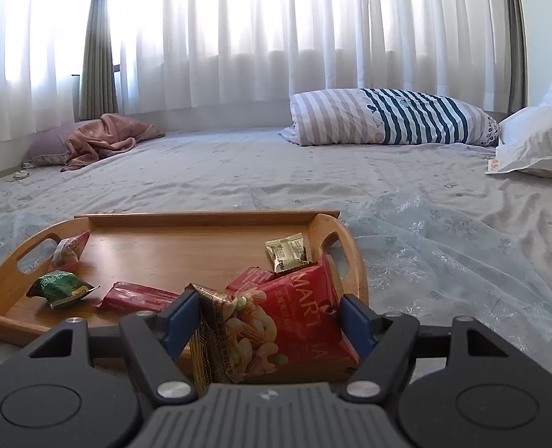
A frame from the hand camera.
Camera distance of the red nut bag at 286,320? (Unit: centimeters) 13.3
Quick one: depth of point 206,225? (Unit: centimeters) 41.1
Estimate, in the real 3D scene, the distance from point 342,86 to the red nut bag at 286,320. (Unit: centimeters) 157.2
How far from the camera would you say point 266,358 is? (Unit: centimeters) 13.0
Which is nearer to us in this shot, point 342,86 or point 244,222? point 244,222
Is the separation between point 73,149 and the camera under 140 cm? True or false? True.
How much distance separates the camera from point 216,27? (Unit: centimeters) 142.7
